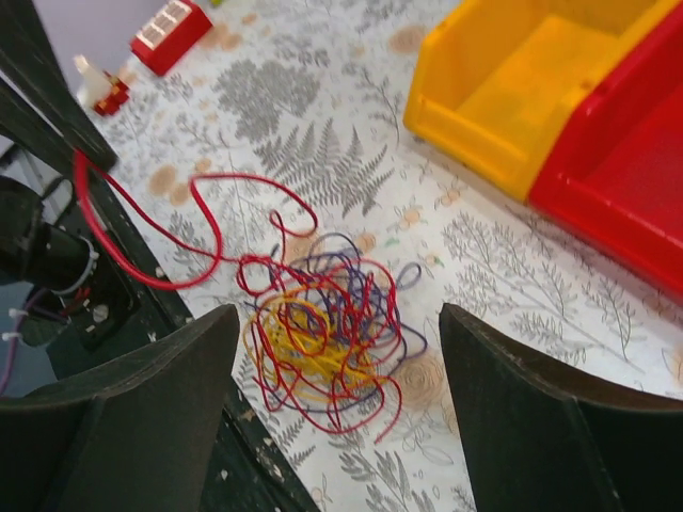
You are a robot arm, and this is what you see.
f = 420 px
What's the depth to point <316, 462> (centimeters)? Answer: About 29.2 cm from the camera.
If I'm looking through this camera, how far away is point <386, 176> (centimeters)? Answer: Point <386, 176> sits about 36.2 cm away.
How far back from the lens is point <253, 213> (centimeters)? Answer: It's roughly 40.1 cm from the lens.
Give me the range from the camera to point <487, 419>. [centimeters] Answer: Close to 10.3 cm.
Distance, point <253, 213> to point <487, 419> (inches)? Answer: It's about 13.1 in.
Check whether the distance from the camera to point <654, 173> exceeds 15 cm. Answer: Yes
